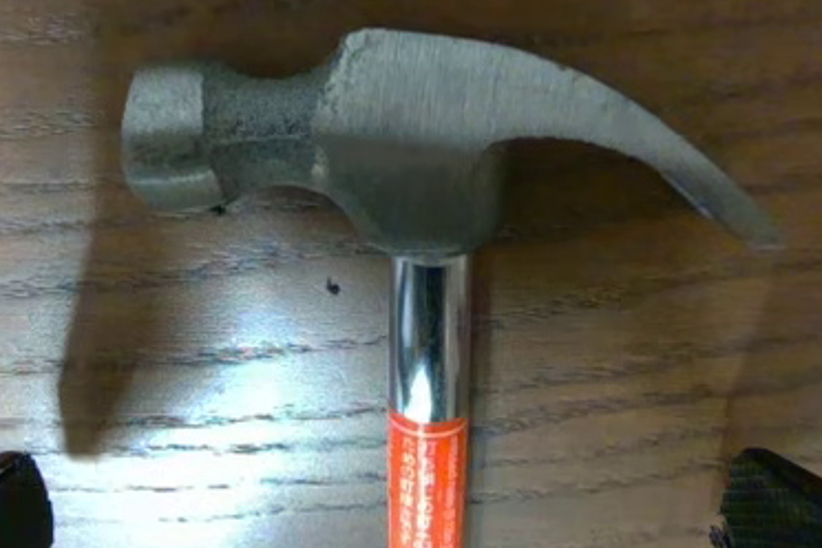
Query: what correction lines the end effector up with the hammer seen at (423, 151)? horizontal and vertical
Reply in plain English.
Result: Lining the jaws up with the hammer seen at (423, 151) requires a translation of 0.5 cm right and 4.9 cm up.
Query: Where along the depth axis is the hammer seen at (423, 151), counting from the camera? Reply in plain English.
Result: The hammer seen at (423, 151) has a depth from the camera of 7.3 cm.
